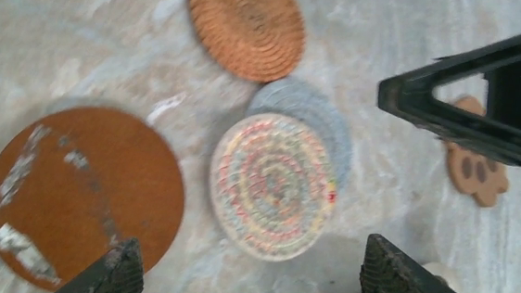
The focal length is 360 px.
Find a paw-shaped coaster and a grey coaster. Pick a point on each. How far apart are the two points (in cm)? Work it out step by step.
Paw-shaped coaster: pixel (476, 171), depth ≈ 40.3 cm
Grey coaster: pixel (323, 115), depth ≈ 31.5 cm
Difference across the image ≈ 19.9 cm
Depth difference = 40.3 - 31.5 = 8.8 cm
Distance = √(difference across the image² + depth difference²) = √(19.9² + 8.8²) = 21.8 cm
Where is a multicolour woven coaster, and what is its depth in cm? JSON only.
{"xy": [272, 184], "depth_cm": 27.4}
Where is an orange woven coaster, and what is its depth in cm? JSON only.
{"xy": [247, 19], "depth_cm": 29.9}
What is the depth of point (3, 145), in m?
0.21
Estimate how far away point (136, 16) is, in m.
0.26
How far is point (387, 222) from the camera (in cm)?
33.2
